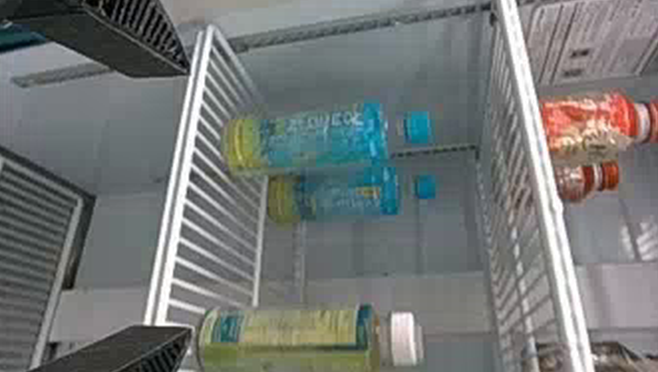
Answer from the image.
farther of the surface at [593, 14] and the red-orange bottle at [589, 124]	the surface at [593, 14]
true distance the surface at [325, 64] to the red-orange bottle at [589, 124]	283 mm
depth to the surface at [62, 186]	794 mm
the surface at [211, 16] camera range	448 mm
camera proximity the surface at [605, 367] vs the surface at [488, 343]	the surface at [605, 367]
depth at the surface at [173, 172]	366 mm
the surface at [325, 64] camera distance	504 mm
